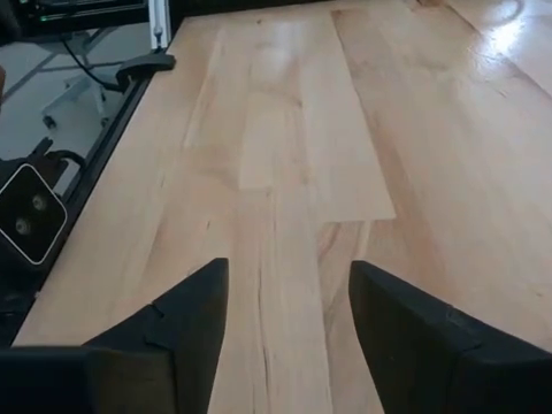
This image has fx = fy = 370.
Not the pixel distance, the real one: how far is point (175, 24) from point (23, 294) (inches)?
My estimate is 16.3 in.

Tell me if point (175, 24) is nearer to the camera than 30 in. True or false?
True

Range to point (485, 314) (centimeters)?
The depth is 16.8 cm.

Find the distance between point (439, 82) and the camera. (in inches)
12.4 in.

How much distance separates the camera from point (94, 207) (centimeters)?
The depth is 23.7 cm.

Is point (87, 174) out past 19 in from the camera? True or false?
False

